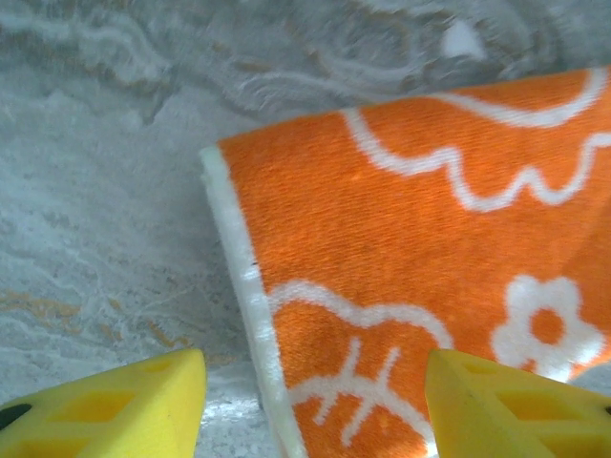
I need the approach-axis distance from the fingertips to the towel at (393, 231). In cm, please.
5.0 centimetres

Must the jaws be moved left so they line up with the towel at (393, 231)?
nope

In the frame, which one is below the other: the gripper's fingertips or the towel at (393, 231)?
the gripper's fingertips

